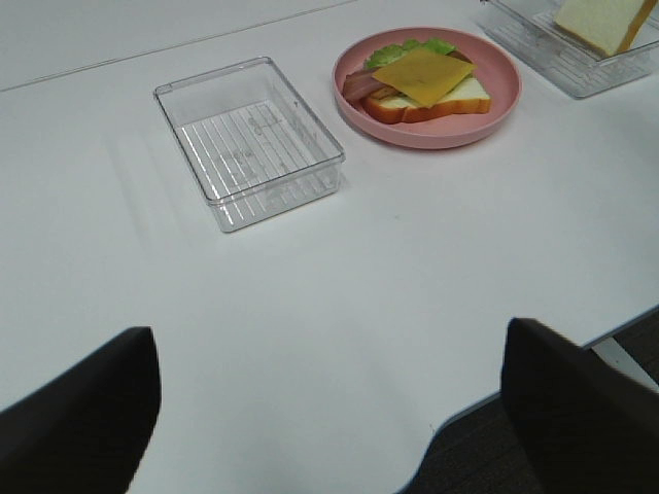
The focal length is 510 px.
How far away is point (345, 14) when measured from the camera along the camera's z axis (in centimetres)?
72.9

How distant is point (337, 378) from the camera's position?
0.373 meters

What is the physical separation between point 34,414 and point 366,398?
1.007ft

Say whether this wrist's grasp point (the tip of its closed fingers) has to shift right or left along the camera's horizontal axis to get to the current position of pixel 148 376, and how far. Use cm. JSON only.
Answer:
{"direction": "left", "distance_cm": 4.0}

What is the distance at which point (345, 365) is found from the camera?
0.380 meters

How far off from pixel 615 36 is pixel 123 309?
625 mm

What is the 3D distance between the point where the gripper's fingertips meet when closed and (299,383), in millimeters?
265

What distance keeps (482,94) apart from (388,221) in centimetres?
20.0

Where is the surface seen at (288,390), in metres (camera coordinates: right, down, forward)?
(-0.028, 0.120, 0.368)

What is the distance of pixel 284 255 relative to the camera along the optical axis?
0.449 meters

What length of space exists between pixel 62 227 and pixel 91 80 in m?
0.243

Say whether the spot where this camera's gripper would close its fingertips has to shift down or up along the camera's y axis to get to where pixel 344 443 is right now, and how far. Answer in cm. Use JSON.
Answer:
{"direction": "down", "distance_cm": 11.5}

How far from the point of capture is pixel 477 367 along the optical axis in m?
0.378

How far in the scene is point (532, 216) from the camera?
1.554 ft

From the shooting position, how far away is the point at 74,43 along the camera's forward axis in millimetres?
688

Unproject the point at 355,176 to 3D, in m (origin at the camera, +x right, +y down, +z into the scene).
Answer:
(0.029, -0.049, 0.514)

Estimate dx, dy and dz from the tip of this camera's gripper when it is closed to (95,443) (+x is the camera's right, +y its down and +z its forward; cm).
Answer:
(-4.1, 0.7, -3.0)

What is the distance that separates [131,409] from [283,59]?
0.608 meters

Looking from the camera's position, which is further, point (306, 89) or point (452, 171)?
point (306, 89)

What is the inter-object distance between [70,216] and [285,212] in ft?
0.665

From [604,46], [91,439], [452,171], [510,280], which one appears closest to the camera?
[91,439]

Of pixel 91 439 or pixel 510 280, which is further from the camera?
pixel 510 280

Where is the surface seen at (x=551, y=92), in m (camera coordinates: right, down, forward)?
(0.262, -0.156, 0.600)

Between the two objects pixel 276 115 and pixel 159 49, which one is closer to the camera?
pixel 276 115

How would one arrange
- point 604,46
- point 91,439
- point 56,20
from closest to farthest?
point 91,439 → point 604,46 → point 56,20

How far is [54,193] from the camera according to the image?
50.4 centimetres

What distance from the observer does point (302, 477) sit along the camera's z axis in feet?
1.084
